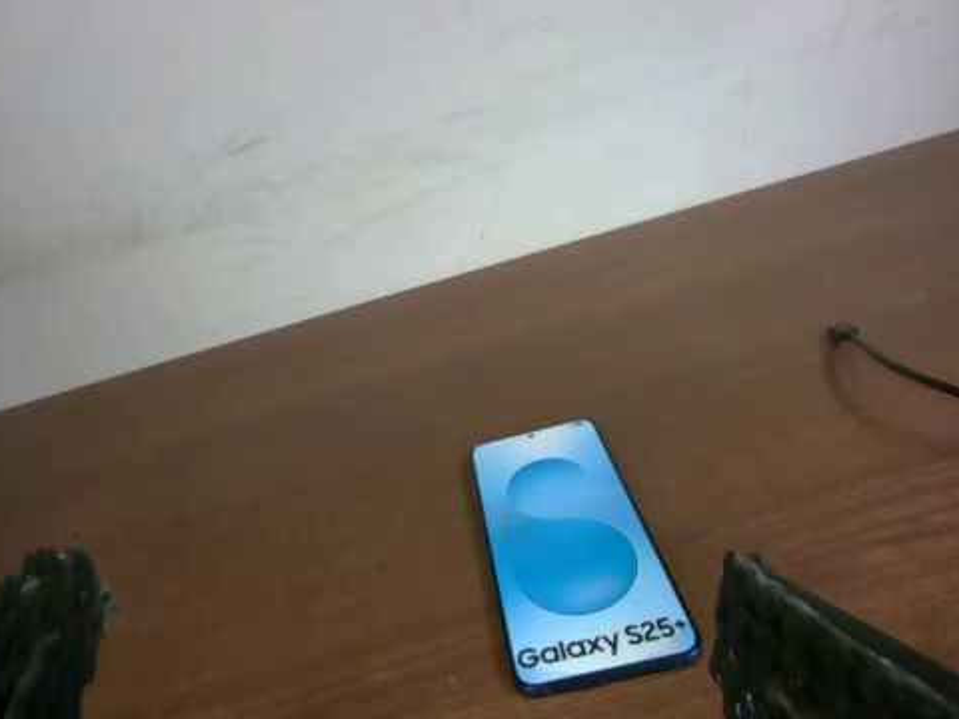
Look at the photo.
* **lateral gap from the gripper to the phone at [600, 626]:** 74 millimeters to the right
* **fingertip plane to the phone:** 121 millimeters
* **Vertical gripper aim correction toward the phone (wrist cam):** Down
